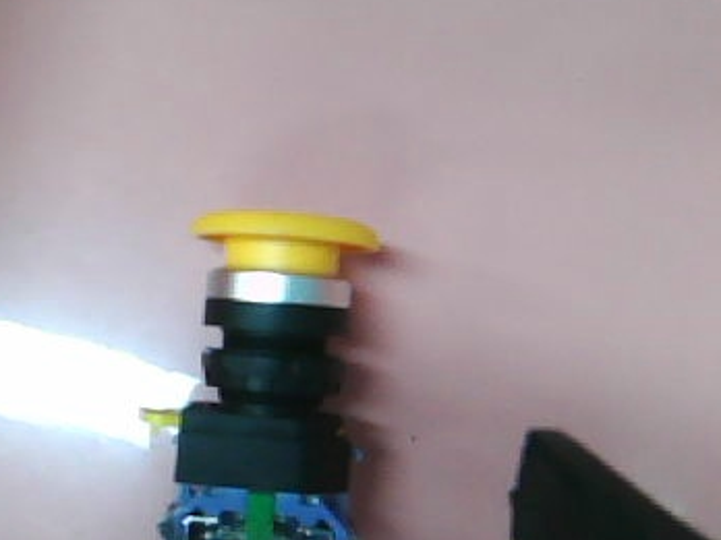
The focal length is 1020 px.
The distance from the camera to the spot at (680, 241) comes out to 23.7 cm.
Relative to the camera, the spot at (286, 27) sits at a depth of 23.6 cm.
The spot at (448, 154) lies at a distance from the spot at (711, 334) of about 6.8 cm.
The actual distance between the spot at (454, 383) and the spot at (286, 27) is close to 9.0 cm.
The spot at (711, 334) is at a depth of 23.4 cm.
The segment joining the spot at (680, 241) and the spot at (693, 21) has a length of 5.2 cm.
